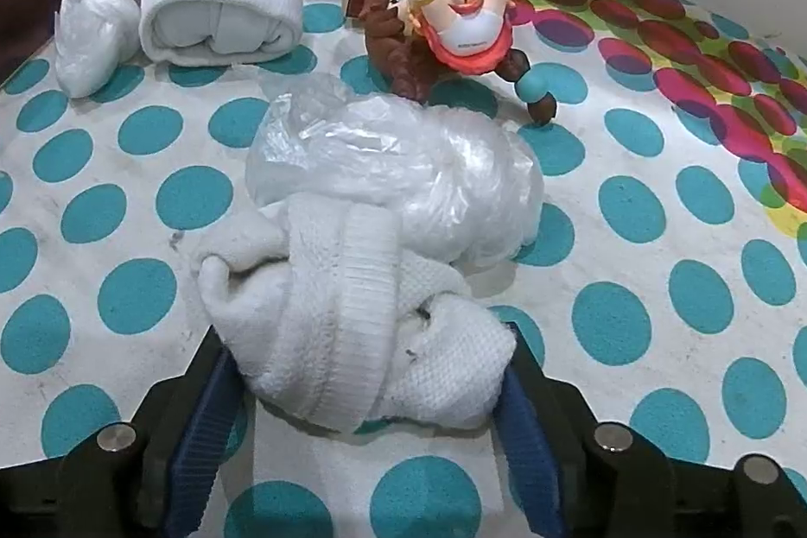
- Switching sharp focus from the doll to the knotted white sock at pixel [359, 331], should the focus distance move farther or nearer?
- nearer
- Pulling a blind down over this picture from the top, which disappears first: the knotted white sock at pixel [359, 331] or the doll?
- the doll
